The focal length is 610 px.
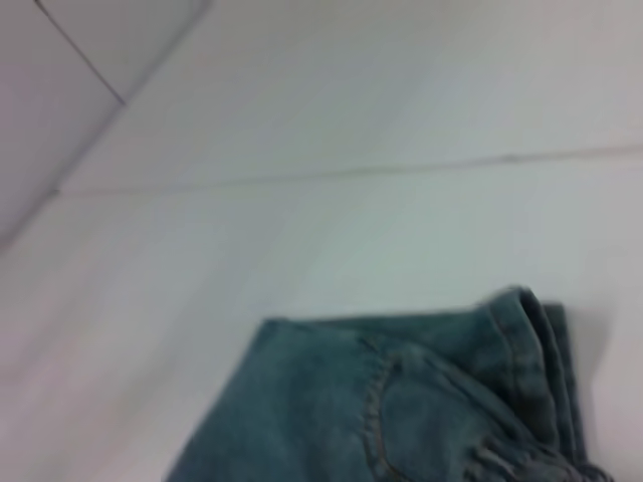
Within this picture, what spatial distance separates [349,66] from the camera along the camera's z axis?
70.0 cm

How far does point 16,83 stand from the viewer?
32.53 inches

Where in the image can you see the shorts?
[402,401]

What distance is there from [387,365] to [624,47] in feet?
1.06

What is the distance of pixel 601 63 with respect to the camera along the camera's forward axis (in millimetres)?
480

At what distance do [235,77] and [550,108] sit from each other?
1.636 feet

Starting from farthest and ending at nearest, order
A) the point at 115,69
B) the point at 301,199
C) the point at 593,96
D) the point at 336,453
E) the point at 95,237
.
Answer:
the point at 115,69, the point at 95,237, the point at 301,199, the point at 593,96, the point at 336,453

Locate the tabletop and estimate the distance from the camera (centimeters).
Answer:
(352, 201), 52.1 centimeters

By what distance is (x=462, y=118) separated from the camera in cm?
52.2

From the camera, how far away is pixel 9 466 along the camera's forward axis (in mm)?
512

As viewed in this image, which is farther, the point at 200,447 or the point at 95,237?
the point at 95,237

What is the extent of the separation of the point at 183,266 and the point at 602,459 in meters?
0.41

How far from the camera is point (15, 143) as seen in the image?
83.5 centimetres

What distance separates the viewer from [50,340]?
0.62 metres

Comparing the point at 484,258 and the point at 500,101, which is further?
the point at 500,101

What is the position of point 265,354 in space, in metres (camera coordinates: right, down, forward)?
(-0.043, 0.078, 0.421)

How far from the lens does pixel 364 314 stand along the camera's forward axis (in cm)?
42.0

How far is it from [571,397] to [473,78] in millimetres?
333

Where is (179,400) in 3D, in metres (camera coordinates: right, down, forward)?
(-0.112, 0.119, 0.462)
